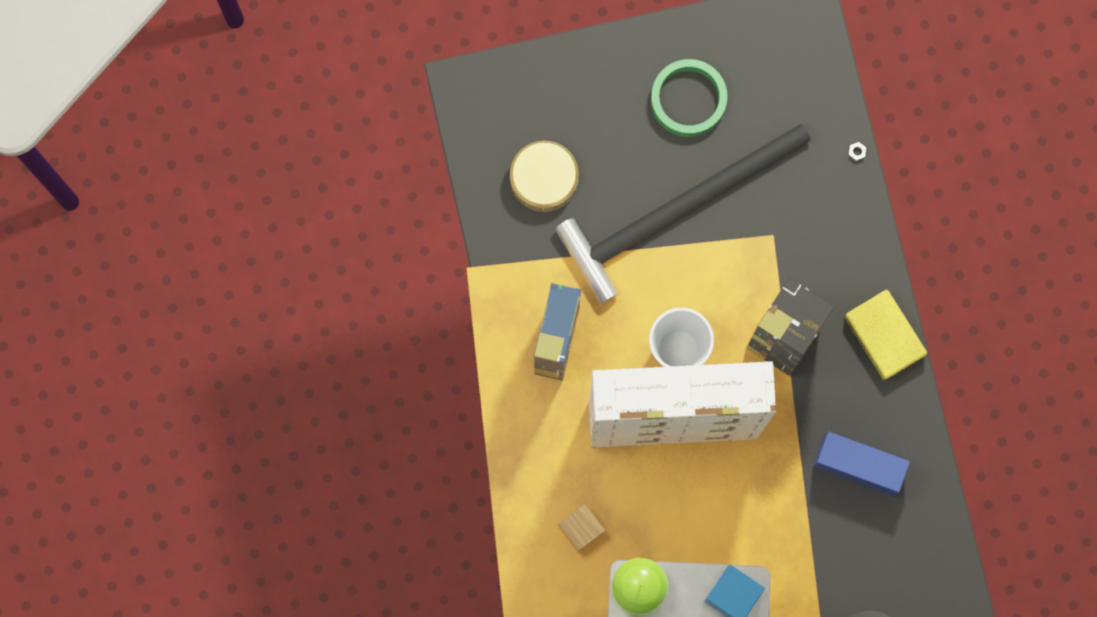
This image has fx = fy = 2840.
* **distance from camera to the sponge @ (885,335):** 3.49 meters.
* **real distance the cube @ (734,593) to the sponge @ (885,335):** 0.44 meters.
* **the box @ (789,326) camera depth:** 3.33 meters.
